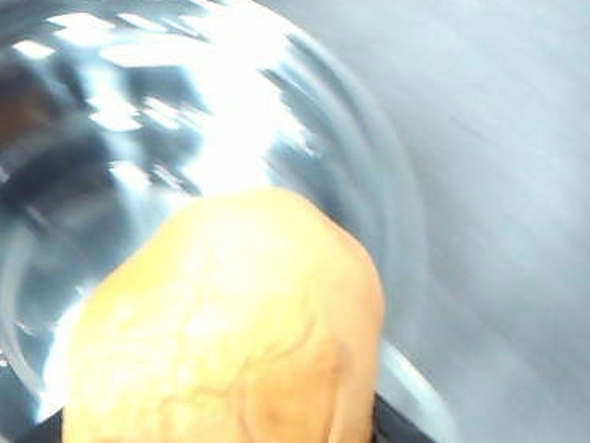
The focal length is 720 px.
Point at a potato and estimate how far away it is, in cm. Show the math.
Location: (223, 357)
Edge pixels: (66, 408), (371, 415)
Apparent size = sqrt((371 - 66)^2 + (415 - 408)^2) = 305 px
True size: about 4.2 cm
Depth = focal length * true size / apparent size = 720 * 4.2 / 305 = 9.9 cm
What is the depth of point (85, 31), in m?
0.324
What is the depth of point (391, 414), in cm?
11.7
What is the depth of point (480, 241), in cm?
41.5
